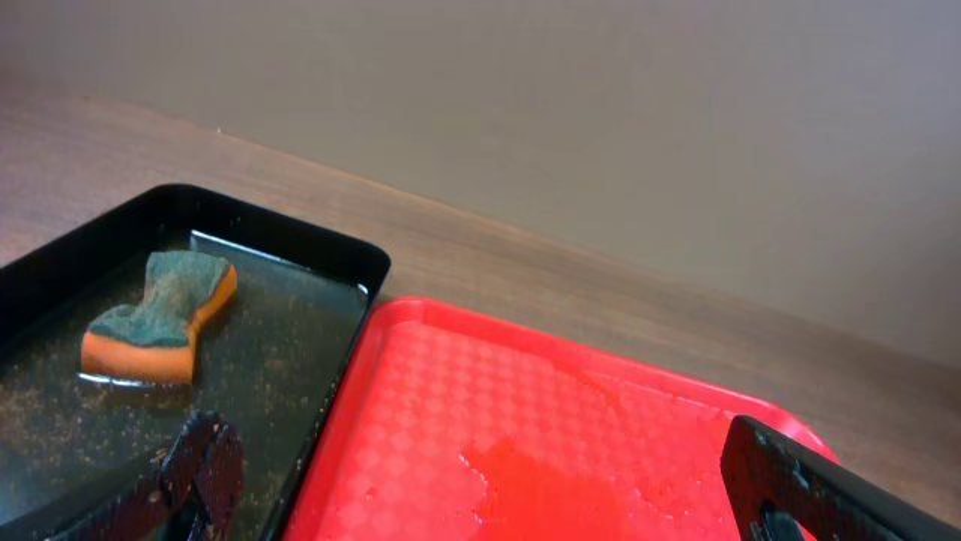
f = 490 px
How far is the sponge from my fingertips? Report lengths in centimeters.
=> 24.1 centimeters.
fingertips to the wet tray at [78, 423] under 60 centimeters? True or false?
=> True.
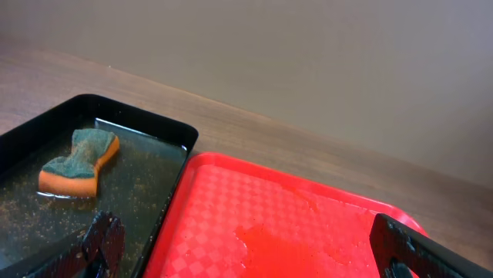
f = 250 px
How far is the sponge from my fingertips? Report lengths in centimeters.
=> 24.3 centimeters.
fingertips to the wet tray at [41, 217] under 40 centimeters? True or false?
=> True.
